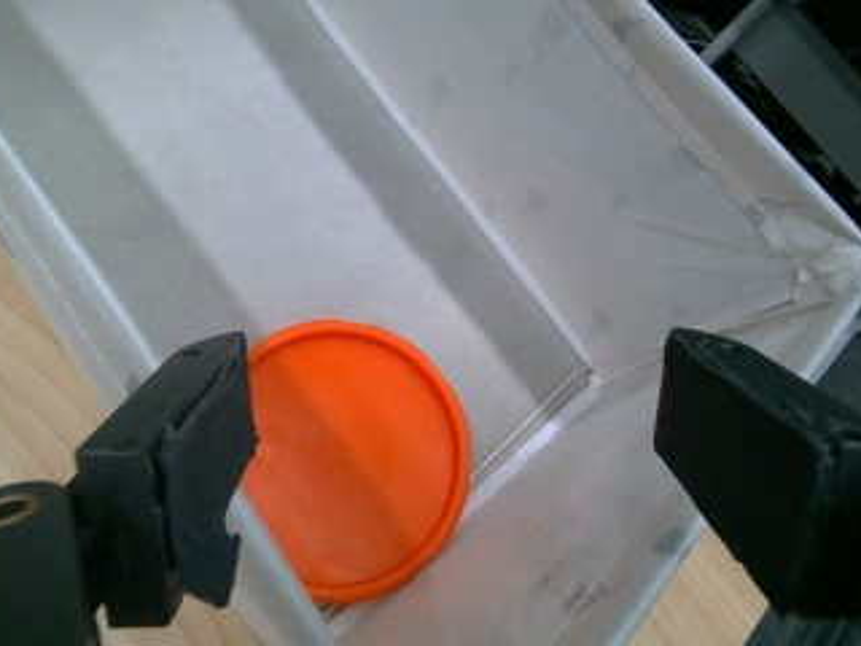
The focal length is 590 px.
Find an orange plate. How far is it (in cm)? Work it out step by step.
Position in the image: (356, 480)
Edges: (351, 602), (363, 325)
Apparent span = √((363 - 351)² + (602 - 325)²) = 277 px
Actual span ≈ 14.9 cm
Distance = focal length · actual span / apparent span = 590 · 14.9 / 277 = 31.7 cm
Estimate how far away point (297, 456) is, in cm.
32.0
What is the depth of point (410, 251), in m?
0.398
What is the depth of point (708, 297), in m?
0.325
